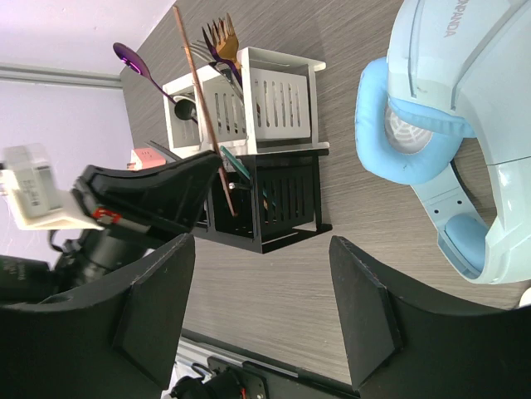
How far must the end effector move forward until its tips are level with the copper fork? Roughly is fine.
9 inches
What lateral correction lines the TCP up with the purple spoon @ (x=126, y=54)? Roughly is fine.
left: 7 inches
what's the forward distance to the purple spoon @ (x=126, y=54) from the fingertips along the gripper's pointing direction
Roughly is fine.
13 inches
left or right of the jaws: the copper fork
left
